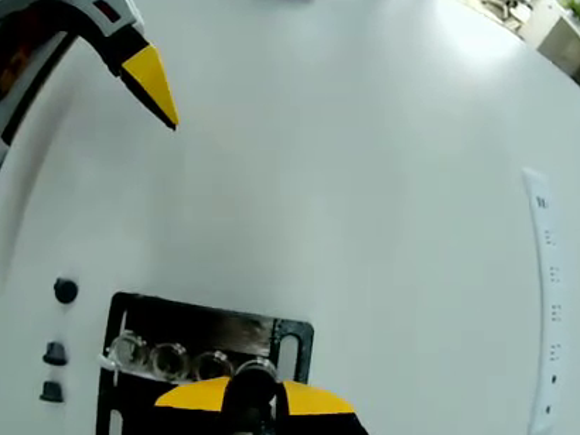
In the depth comparison of the spot at pixel x=483, y=287 and the spot at pixel x=265, y=329, the closer one is the spot at pixel x=265, y=329.
From the lens, the dark stopper at x=255, y=374 is about 4.5 in away.
Taking depth into account, the spot at pixel x=109, y=358 and the dark stopper at x=255, y=374 are 3.1 in apart.
